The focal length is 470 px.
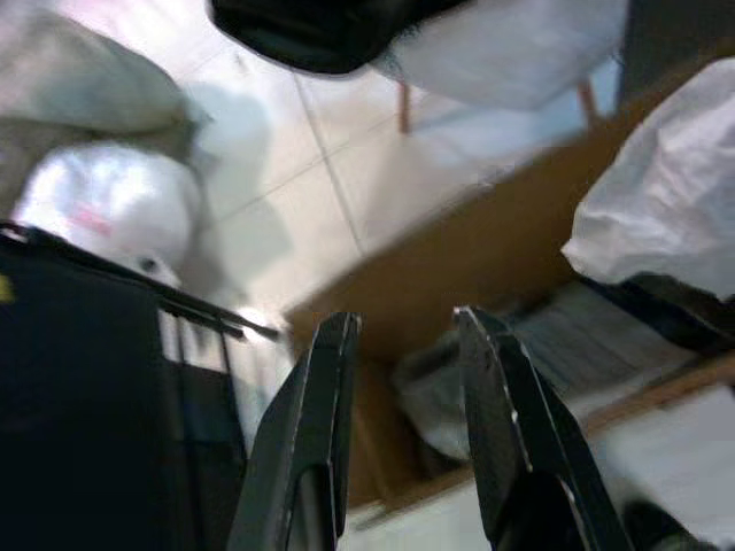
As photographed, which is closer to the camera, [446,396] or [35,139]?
[446,396]

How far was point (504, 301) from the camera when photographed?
0.586 meters

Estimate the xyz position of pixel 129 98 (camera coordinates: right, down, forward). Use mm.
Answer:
(-515, -381, 1006)

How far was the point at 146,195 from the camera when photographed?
91.6cm

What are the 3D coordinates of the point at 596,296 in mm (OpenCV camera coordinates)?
(278, 26, 575)

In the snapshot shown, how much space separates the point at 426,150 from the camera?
35.29 inches

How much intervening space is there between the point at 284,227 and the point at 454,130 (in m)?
0.389

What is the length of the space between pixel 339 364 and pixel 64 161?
1.044m

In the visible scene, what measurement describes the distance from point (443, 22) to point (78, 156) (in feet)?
2.572

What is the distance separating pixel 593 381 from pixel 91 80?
1.055 m

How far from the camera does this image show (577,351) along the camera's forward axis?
0.558 metres

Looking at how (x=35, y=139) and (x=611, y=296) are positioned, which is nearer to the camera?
(x=611, y=296)

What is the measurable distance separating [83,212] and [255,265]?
0.325m

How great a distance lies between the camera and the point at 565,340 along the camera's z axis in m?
0.573

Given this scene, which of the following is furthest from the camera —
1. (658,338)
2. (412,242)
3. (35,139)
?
(35,139)

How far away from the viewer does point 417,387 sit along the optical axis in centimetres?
61.1

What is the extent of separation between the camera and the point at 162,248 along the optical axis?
3.063 feet

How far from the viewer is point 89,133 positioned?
0.957 metres

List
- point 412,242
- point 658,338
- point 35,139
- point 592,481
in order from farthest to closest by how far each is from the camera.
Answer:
1. point 35,139
2. point 658,338
3. point 412,242
4. point 592,481

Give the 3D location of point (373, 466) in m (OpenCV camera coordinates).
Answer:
(0.004, 0.190, 0.467)

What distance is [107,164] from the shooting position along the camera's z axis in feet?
3.030

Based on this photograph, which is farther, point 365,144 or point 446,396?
point 365,144

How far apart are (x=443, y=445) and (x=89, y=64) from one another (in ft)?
3.348
